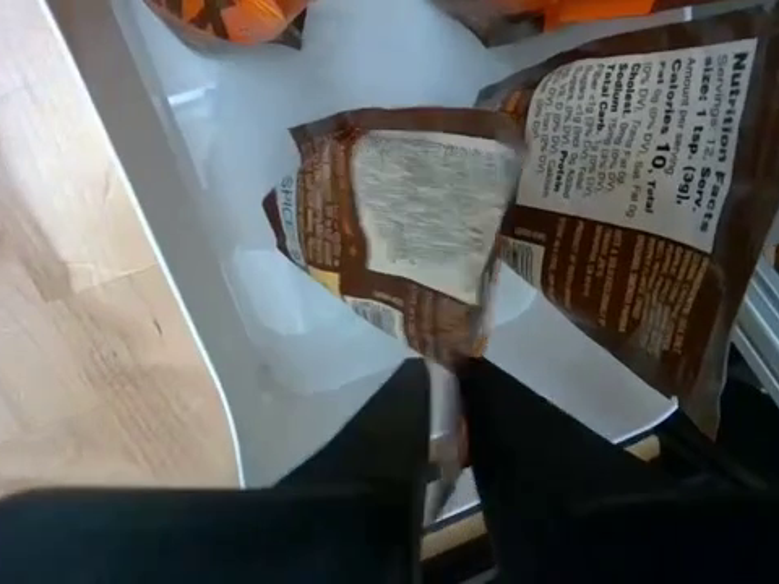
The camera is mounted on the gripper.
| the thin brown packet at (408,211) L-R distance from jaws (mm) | left by 8 |
